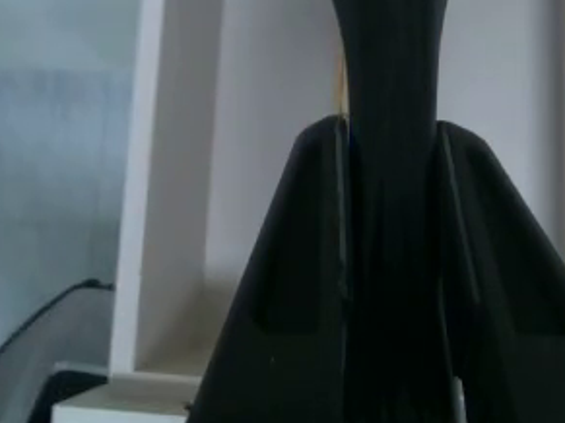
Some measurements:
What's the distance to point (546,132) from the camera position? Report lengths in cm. 56.8 centimeters
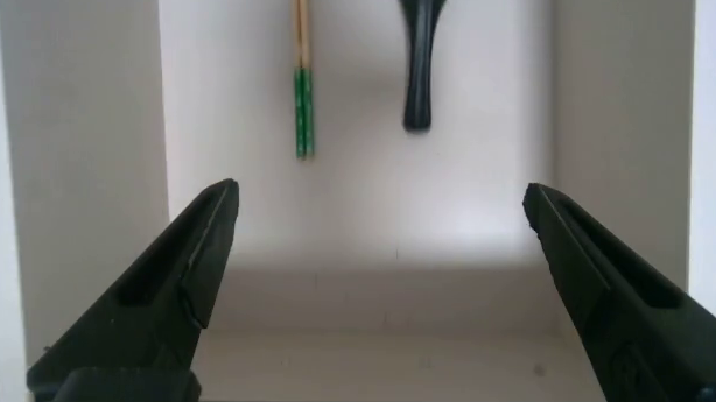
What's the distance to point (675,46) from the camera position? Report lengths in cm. 18.3 centimeters
